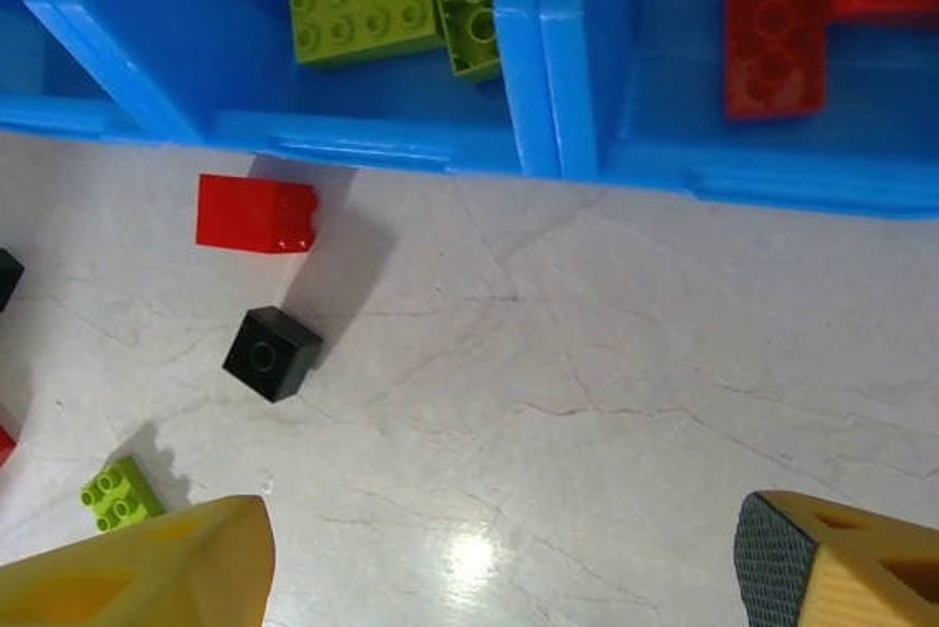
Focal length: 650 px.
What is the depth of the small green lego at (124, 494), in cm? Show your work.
Actual span ≈ 3.6 cm
Opposite edges: (92, 514), (148, 481)
Apparent span = sqrt((148 - 92)^2 + (514 - 481)^2) = 65 px
Depth = focal length * actual span / apparent span = 650 * 3.6 / 65 = 36.0 cm
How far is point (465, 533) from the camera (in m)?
0.29
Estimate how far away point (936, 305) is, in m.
0.24
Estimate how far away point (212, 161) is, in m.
0.32
